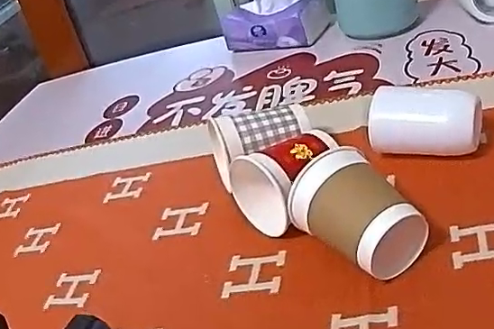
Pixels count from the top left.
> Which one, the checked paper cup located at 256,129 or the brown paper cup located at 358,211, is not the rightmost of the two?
the checked paper cup
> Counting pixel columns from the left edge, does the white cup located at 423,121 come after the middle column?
yes
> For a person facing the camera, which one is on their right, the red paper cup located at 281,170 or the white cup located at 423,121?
the red paper cup
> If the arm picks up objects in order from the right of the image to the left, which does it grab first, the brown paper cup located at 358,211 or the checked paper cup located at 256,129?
the brown paper cup
